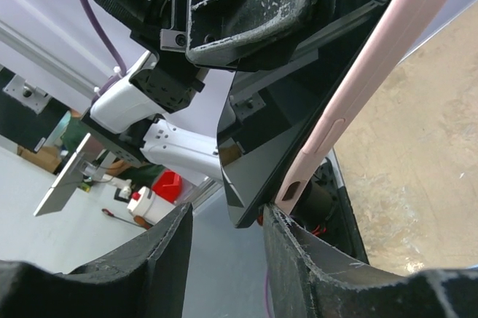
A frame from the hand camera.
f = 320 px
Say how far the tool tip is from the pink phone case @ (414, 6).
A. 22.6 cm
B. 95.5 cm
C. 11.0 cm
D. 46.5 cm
C
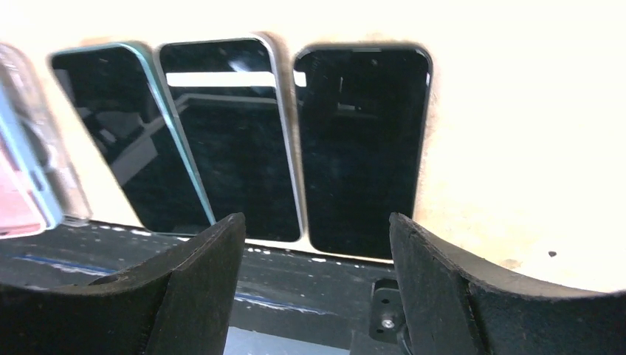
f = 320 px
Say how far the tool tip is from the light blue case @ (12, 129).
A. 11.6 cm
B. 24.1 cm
B
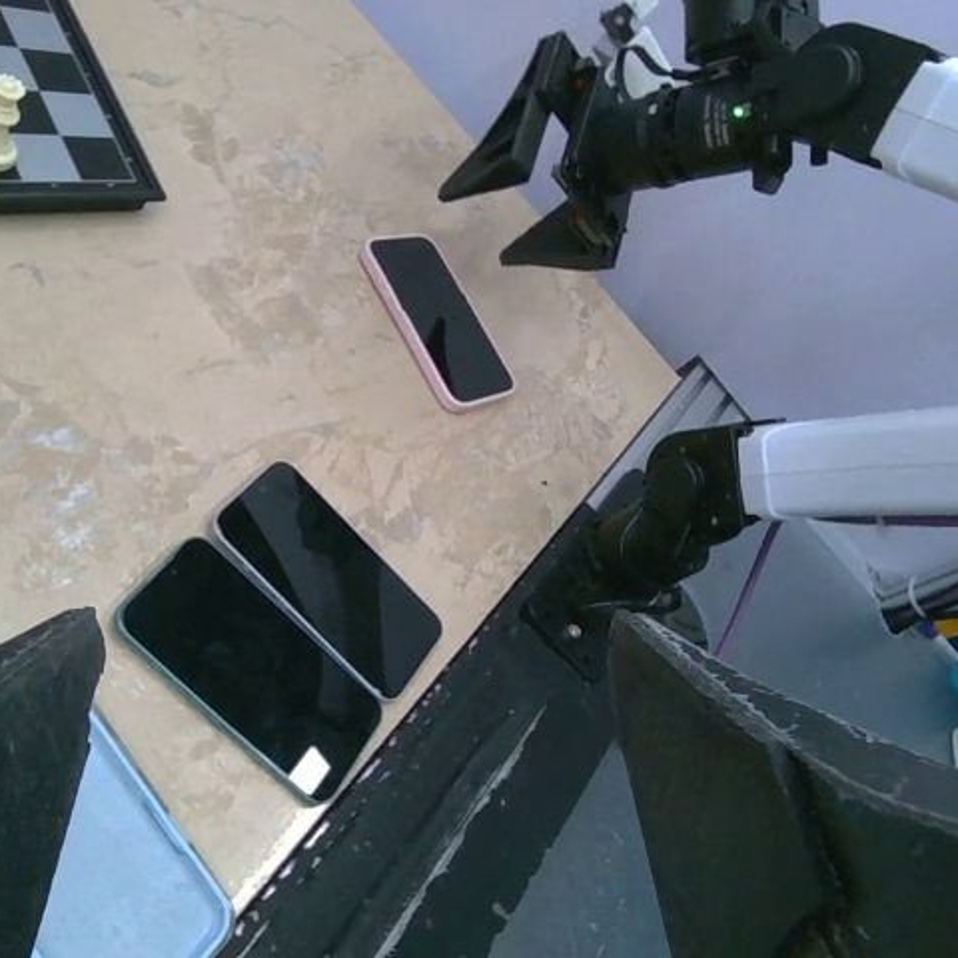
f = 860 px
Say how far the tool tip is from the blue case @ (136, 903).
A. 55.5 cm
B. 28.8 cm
B
